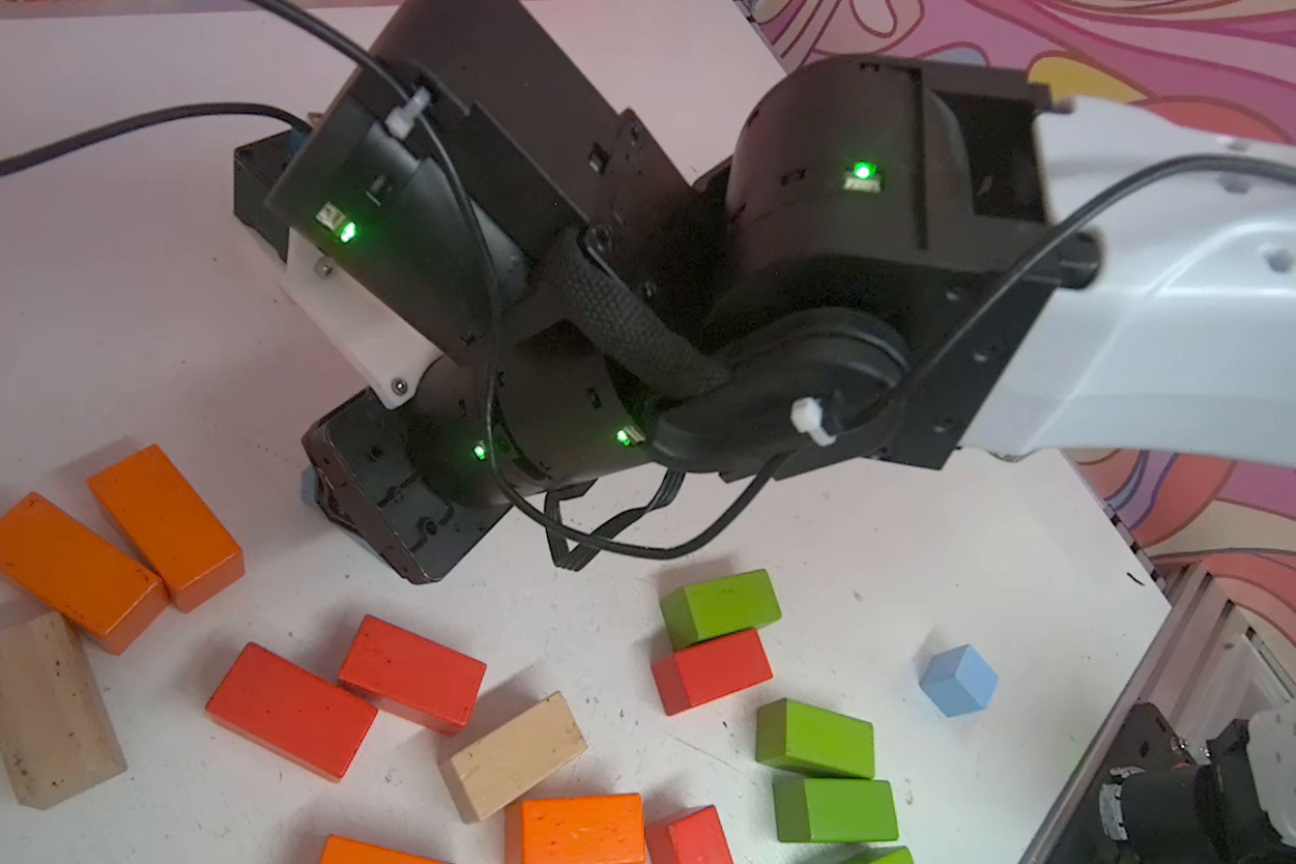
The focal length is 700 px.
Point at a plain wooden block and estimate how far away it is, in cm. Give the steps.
Pixel: (31, 666)
Edges: (14, 625), (76, 794)
Size in pixels = sqrt((76 - 14)**2 + (794 - 625)**2) = 180 px
Physical size ~ 6.3 cm
Depth = focal length * physical size / size in pixels = 700 * 6.3 / 180 = 24.5 cm
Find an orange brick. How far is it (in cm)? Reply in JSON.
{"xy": [149, 497], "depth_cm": 29.3}
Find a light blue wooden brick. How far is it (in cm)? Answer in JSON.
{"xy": [957, 679], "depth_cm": 44.0}
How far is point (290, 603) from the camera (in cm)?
32.5
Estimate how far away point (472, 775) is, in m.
0.302
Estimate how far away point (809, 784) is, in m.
0.368
